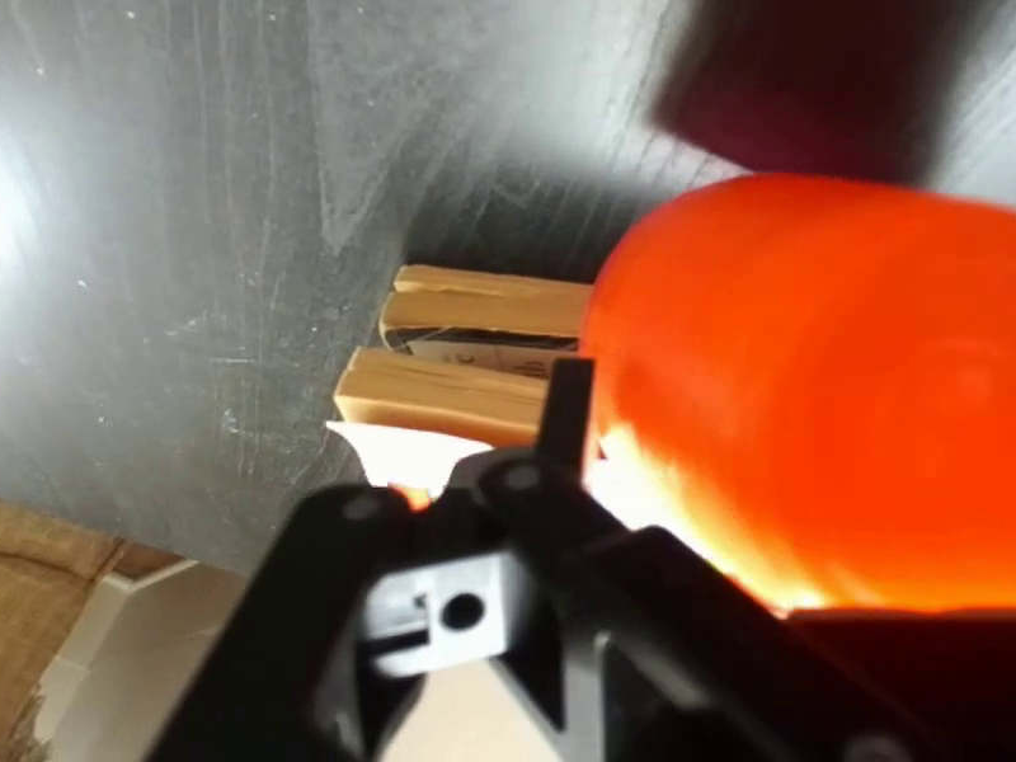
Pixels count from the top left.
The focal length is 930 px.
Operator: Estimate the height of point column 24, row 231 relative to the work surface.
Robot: ~0.0 centimeters.
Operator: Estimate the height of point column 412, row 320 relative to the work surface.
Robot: ~1.9 centimeters.
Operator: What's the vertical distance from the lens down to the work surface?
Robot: ~16.3 centimeters.
